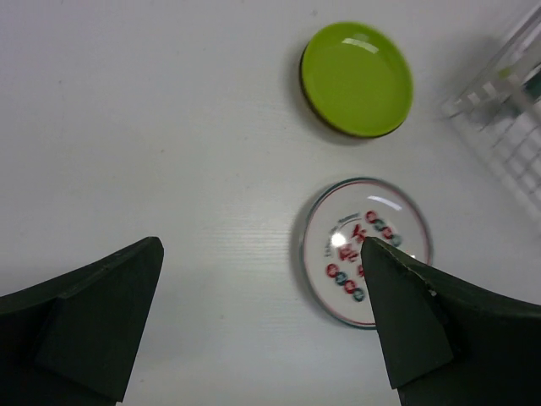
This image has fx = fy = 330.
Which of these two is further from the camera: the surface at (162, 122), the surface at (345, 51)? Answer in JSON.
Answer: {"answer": "surface at (345, 51)"}
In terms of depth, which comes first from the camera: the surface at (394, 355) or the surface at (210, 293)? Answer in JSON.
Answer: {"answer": "surface at (394, 355)"}
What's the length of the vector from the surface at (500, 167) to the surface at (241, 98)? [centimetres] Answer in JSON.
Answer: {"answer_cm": 39.7}
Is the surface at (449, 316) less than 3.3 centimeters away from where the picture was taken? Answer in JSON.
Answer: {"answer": false}
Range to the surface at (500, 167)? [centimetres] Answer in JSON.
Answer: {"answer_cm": 48.8}
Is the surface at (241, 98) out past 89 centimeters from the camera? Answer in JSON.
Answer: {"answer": false}
